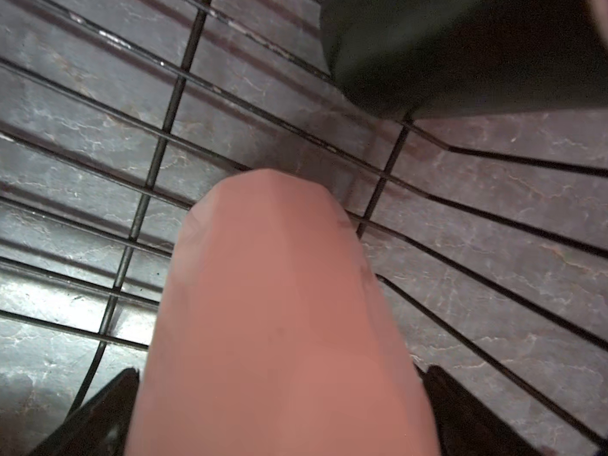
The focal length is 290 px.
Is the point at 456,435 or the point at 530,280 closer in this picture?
the point at 456,435

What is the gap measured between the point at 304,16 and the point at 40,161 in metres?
0.147

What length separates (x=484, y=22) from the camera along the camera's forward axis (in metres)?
0.063

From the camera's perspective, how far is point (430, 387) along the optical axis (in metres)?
0.091

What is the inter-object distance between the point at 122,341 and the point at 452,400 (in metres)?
0.167

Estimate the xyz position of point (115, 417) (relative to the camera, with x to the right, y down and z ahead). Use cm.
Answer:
(-5.6, 5.2, 8.2)

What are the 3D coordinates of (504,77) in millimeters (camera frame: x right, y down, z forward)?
(45, -32, 70)

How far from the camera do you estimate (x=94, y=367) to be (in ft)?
0.537

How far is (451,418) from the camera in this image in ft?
0.268

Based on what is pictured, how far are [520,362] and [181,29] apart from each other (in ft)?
1.086

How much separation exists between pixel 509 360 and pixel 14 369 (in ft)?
1.146

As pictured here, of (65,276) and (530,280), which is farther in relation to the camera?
(530,280)

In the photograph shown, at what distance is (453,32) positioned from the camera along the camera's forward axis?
0.071 meters

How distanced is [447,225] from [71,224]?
22.5 centimetres

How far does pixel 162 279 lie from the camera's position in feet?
0.529

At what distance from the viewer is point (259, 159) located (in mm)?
158

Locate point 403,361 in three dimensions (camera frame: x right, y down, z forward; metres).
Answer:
(0.026, 0.034, 0.083)

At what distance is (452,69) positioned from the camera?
0.079m

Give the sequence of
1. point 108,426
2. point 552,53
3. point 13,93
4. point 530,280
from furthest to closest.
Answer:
1. point 530,280
2. point 13,93
3. point 108,426
4. point 552,53

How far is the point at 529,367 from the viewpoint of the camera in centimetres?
26.7

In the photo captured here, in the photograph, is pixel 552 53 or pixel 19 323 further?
pixel 19 323

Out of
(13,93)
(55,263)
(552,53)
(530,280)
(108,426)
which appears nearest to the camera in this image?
(552,53)

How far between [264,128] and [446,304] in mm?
175
